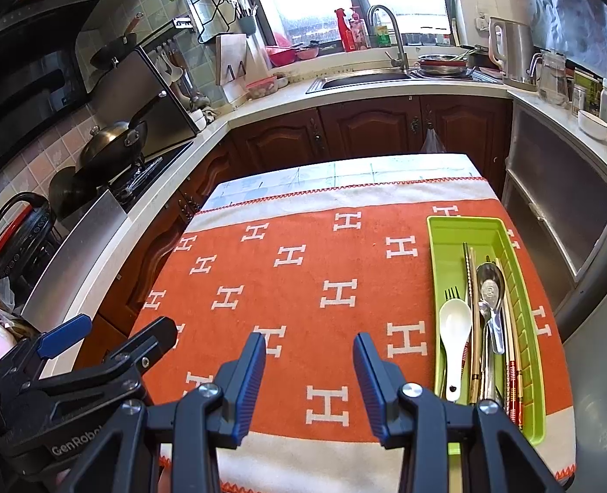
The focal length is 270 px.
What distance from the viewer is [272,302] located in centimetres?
36.6

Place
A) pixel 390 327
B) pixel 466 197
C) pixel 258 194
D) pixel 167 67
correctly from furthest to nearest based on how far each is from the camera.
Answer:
pixel 167 67 → pixel 258 194 → pixel 466 197 → pixel 390 327

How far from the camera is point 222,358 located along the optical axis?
0.318m

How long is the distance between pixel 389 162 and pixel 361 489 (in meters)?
0.598

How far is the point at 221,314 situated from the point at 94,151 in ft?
2.141

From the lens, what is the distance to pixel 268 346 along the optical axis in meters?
0.315

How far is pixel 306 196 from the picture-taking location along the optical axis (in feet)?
1.769

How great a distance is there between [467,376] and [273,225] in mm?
399

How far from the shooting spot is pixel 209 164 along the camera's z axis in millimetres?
832

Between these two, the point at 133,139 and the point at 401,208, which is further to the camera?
the point at 133,139

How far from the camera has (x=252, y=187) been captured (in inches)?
25.40

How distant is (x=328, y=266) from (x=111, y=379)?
0.330 meters

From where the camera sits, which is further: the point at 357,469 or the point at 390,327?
the point at 390,327

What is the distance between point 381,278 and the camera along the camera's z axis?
345mm

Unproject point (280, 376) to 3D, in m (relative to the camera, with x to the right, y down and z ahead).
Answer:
(-0.028, 0.150, 0.282)

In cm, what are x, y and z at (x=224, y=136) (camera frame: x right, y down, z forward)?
(-29.7, -41.9, 91.1)

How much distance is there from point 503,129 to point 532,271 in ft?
2.628

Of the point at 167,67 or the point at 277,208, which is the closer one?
the point at 277,208

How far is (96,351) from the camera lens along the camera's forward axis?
375 millimetres

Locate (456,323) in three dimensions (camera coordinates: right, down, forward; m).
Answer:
(0.168, 0.081, 0.247)

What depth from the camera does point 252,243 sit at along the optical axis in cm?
47.4

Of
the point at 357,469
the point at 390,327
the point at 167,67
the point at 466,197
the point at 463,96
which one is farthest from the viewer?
the point at 167,67

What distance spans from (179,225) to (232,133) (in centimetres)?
47.9
